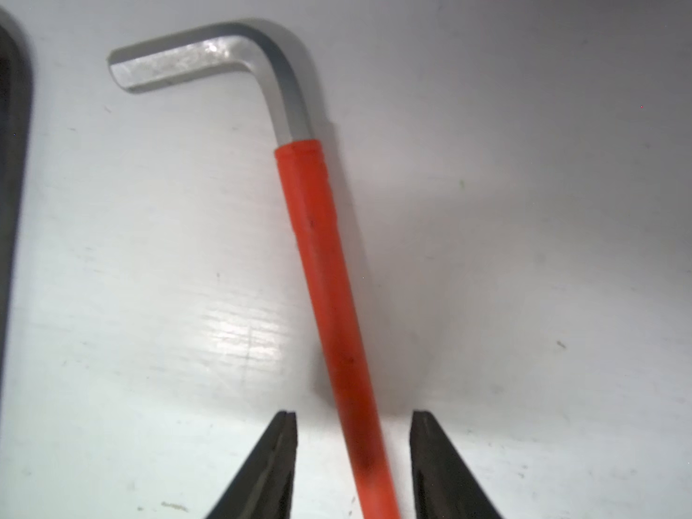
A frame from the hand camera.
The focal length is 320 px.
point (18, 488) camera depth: 12.2cm
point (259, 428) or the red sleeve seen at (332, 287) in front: the red sleeve seen at (332, 287)
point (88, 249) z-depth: 10.3cm
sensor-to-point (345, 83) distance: 9.3cm
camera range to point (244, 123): 9.5cm
